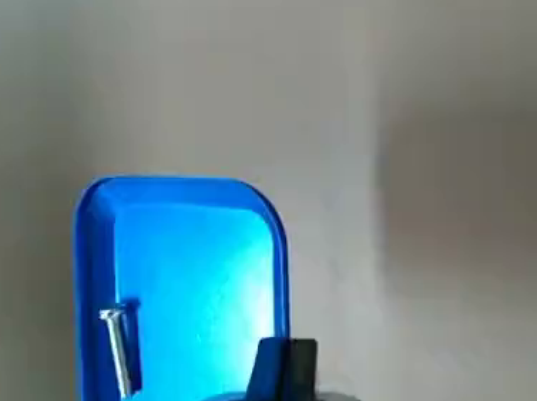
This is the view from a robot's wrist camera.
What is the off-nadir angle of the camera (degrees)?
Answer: 38
